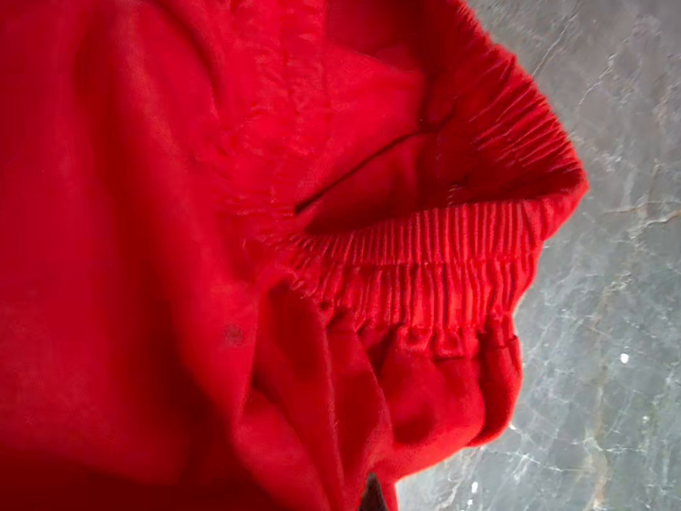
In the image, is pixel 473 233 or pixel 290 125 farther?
pixel 290 125

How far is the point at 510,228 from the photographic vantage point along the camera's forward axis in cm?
13.0

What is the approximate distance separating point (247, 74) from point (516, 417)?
0.178 metres

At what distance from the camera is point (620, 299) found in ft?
0.729

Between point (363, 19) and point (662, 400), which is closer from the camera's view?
point (363, 19)

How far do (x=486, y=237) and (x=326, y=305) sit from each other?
52 millimetres

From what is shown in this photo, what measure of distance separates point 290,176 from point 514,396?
3.91 inches

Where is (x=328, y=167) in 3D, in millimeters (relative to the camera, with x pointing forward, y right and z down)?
(160, -4, -30)

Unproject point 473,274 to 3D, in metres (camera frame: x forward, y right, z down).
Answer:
(0.131, 0.041, 0.005)

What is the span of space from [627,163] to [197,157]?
223 millimetres

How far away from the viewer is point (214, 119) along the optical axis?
13.9 cm

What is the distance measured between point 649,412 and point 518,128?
0.564 feet

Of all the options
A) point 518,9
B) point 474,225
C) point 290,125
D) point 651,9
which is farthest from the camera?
point 651,9

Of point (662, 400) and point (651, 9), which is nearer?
point (662, 400)

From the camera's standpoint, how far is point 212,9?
0.141m

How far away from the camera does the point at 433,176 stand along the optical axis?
0.162 meters

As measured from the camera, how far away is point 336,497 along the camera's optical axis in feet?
0.266

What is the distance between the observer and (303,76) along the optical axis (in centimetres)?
15.1

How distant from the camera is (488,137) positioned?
148mm

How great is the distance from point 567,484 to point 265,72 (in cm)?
21.5

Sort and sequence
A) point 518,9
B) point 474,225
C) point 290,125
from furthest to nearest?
point 518,9, point 290,125, point 474,225

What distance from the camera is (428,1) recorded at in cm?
15.9

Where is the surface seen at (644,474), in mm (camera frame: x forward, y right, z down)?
(217, 155, 104)
